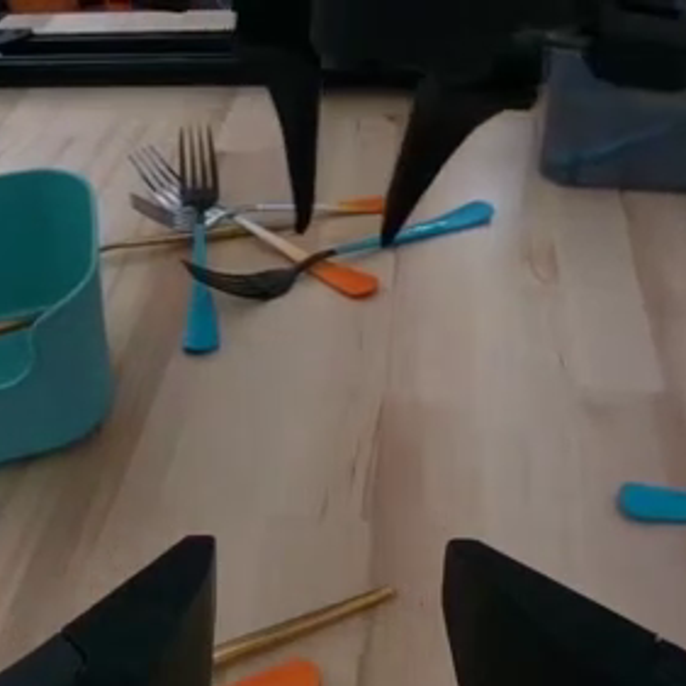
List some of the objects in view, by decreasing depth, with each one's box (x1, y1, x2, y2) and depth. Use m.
1. blue handled fork: [178, 126, 219, 355], 0.558 m
2. orange handled utensil: [234, 217, 379, 297], 0.448 m
3. blue handled fork: [185, 202, 494, 302], 0.444 m

